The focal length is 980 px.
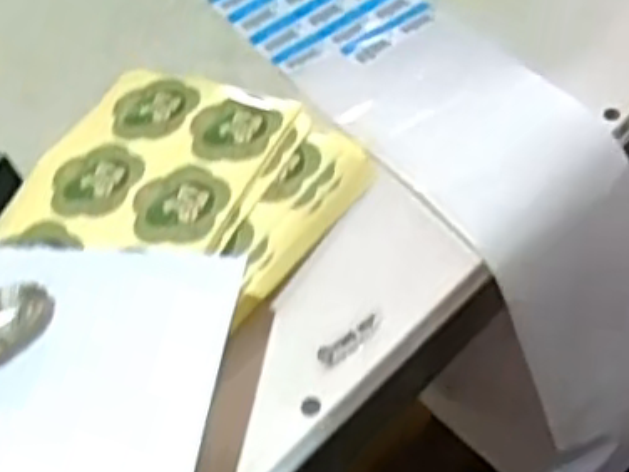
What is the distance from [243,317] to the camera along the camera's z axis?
0.51 m

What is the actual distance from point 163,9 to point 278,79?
122mm

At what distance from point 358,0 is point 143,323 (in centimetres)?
27.3

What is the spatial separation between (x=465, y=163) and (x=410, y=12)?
0.445ft

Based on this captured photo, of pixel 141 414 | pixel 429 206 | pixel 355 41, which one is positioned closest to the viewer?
pixel 141 414

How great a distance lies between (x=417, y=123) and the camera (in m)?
0.56

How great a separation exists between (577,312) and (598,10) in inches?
8.20

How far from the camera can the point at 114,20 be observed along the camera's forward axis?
0.67 metres

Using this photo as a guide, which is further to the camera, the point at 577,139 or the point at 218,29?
the point at 218,29

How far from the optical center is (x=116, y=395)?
479 millimetres

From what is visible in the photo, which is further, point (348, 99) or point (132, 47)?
point (132, 47)

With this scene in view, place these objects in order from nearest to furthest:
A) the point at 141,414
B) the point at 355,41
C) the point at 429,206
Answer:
1. the point at 141,414
2. the point at 429,206
3. the point at 355,41

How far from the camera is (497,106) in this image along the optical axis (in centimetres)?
56.1

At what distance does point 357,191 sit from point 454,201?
5.5 centimetres

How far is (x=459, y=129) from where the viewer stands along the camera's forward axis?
1.819 ft

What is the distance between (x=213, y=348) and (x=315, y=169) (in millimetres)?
120

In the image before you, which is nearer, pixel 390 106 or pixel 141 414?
pixel 141 414

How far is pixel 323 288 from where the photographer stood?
1.681ft

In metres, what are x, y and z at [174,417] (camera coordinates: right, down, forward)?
(-0.064, 0.083, 0.473)

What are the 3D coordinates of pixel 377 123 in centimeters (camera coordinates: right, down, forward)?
(3.7, -6.6, 56.8)

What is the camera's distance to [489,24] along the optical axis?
63.4cm

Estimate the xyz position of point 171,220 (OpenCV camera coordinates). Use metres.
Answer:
(-0.076, -0.009, 0.536)

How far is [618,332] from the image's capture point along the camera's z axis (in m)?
0.58
